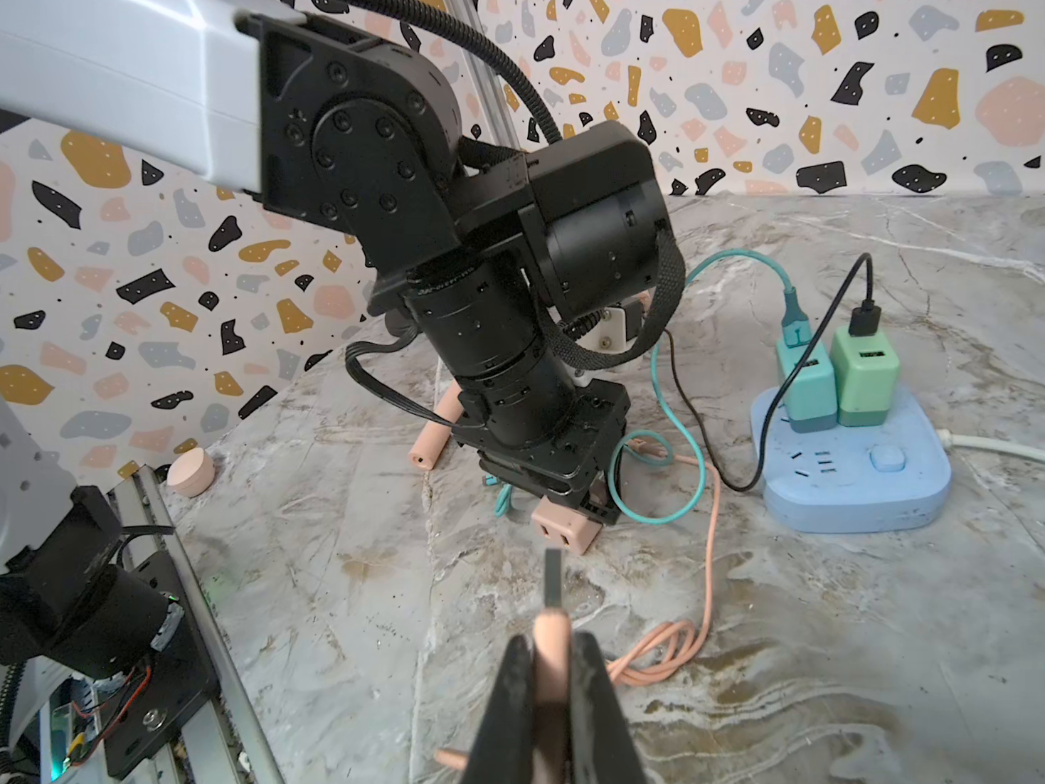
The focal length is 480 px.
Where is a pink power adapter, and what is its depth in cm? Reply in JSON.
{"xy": [565, 531], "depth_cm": 32.1}
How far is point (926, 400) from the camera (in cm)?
32.8
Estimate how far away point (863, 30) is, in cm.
49.2
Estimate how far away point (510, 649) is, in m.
0.088
